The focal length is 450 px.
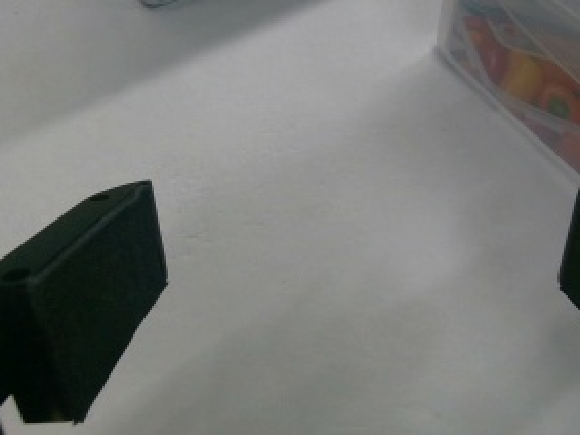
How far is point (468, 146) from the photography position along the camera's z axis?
154 millimetres

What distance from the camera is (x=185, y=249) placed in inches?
5.79

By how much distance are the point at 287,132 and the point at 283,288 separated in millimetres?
62

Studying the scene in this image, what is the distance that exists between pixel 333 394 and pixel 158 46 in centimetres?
16.4

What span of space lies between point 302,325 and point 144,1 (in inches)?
6.86

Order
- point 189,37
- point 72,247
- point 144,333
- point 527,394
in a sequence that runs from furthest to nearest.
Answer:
point 189,37 > point 144,333 > point 527,394 > point 72,247

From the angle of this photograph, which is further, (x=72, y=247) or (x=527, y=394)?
(x=527, y=394)

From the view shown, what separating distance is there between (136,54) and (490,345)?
0.182 meters

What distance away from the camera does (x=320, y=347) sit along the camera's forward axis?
4.92 inches

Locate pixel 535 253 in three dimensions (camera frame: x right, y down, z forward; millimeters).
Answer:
(75, 11, 130)

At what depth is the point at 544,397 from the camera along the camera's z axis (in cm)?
11.0

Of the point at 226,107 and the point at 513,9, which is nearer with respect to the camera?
the point at 513,9

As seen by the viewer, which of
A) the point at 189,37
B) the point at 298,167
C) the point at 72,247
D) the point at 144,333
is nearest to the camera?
the point at 72,247

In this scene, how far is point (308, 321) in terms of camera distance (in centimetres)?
12.9

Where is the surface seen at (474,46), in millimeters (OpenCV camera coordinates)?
(70, -65, 162)

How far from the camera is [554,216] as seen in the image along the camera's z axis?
13.5 centimetres

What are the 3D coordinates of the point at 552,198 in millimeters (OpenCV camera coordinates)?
(87, -6, 139)

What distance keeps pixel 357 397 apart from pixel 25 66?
0.196 meters

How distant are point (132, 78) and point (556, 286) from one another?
6.99 inches

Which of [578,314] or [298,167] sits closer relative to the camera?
[578,314]

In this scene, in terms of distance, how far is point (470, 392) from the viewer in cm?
11.3

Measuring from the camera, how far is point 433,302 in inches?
4.99

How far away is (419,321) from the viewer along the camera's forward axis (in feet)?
0.409
